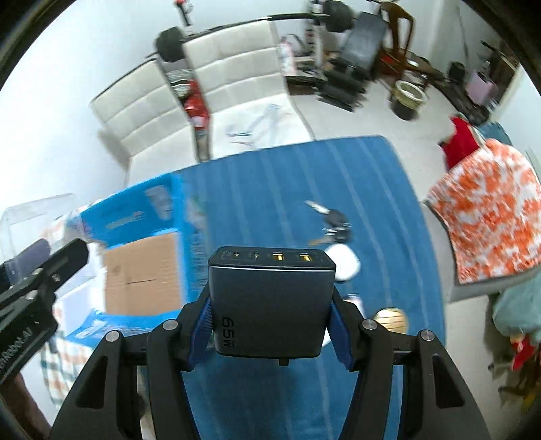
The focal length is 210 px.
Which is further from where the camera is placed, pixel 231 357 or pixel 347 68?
pixel 347 68

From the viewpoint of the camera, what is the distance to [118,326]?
0.28m

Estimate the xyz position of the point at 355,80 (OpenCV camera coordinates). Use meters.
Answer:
(0.607, -1.049, 1.089)

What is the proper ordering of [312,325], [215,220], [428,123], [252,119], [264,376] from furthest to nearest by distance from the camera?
[428,123], [252,119], [215,220], [264,376], [312,325]

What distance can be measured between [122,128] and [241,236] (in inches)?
36.41

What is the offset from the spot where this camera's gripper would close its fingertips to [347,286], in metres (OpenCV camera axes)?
(0.118, 0.050, 0.163)

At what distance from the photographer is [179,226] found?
241 mm

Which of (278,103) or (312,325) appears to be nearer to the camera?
(312,325)

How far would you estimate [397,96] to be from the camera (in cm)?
110.0

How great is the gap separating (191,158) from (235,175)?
0.53 meters

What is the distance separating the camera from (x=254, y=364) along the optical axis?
27.2cm

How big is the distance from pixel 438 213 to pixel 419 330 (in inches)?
20.29

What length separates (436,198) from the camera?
1.764ft

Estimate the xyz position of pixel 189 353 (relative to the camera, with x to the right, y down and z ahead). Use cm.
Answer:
(-2.8, 4.3, 5.9)

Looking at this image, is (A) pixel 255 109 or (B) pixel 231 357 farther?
(A) pixel 255 109

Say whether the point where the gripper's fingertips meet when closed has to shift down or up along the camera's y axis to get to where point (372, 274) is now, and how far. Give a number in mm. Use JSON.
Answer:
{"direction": "down", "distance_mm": 33}

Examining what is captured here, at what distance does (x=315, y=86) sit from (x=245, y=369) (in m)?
1.81

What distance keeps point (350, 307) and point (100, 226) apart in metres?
0.45

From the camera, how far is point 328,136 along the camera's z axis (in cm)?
124.6

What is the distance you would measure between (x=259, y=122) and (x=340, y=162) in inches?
22.69

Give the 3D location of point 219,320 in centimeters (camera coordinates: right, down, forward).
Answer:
(-2.3, 4.2, 8.9)

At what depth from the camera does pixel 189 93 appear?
1201mm

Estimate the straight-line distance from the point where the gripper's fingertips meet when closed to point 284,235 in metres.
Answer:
0.20

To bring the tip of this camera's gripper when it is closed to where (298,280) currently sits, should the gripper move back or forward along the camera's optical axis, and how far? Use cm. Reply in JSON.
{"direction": "back", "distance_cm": 4.4}

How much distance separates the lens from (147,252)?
0.35m

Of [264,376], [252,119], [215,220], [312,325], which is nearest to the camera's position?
[312,325]

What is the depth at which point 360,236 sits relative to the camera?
1.027 ft
